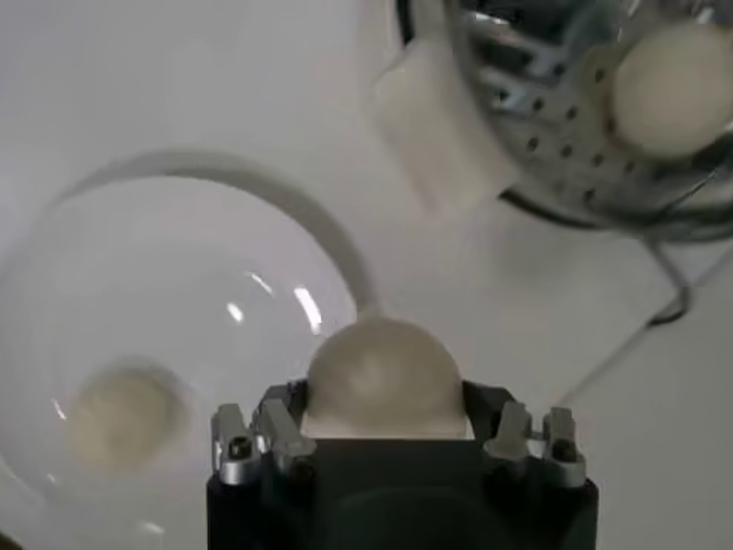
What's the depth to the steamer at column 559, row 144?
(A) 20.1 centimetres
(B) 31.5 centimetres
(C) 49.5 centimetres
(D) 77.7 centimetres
B
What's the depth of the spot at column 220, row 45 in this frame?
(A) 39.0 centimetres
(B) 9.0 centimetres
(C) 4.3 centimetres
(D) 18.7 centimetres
A
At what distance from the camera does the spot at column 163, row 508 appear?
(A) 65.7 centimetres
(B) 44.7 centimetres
B
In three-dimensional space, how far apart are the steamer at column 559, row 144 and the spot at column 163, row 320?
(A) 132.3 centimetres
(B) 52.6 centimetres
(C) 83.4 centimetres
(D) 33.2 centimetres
D
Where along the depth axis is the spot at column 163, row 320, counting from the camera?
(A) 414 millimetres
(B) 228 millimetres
A
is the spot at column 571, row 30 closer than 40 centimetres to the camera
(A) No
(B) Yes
B
